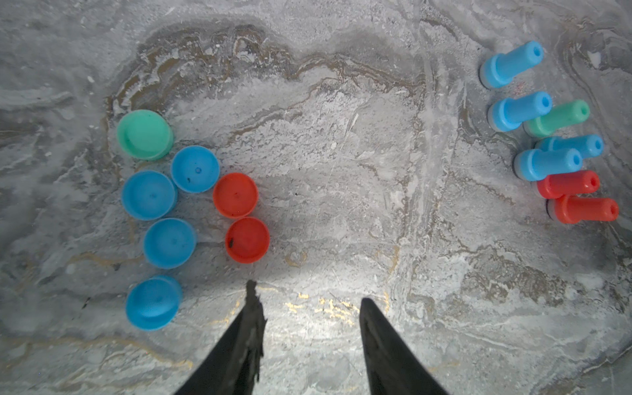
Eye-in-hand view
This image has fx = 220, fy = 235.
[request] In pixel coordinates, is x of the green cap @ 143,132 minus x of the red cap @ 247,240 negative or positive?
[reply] negative
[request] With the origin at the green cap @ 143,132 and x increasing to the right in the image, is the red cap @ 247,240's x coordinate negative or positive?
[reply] positive
